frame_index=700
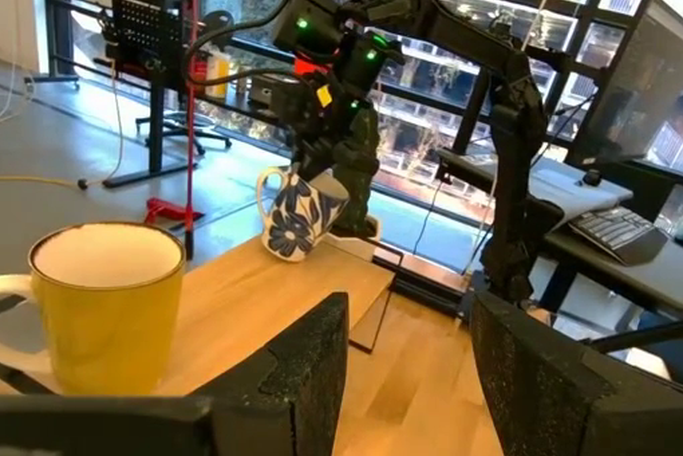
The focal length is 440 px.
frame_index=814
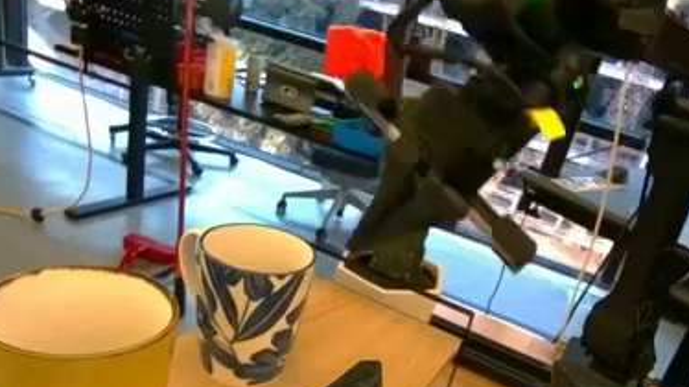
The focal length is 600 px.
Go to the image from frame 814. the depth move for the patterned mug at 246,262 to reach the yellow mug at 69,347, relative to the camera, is closer
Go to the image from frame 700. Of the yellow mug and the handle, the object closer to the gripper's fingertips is the yellow mug.
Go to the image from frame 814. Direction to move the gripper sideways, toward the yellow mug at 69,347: left.
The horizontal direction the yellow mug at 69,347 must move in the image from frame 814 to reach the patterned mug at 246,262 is right.
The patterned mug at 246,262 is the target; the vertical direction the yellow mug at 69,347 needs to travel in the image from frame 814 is up.
